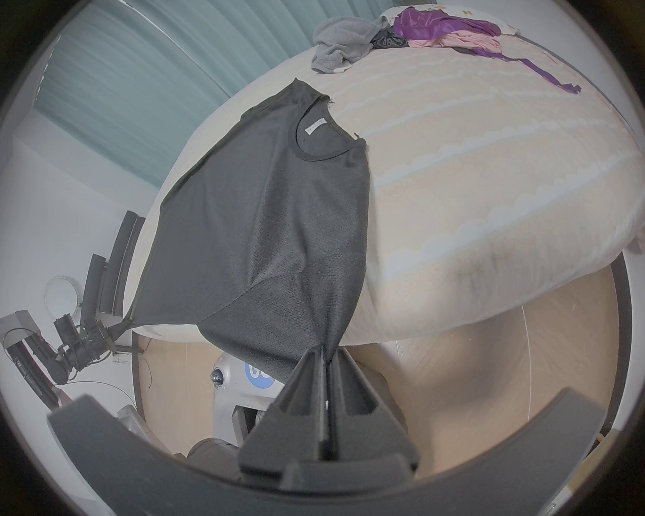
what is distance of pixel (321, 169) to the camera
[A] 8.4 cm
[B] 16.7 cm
B
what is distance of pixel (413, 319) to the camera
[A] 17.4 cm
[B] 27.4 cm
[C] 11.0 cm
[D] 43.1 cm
C
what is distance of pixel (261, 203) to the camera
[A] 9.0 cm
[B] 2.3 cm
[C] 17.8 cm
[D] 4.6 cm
C
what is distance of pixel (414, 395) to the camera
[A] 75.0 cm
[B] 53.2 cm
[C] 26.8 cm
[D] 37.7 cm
D
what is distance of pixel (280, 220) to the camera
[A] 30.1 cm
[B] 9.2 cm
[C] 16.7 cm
C
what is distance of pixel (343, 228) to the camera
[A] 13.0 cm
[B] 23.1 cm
A
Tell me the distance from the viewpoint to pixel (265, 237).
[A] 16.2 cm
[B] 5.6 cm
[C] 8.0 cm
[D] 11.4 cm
A
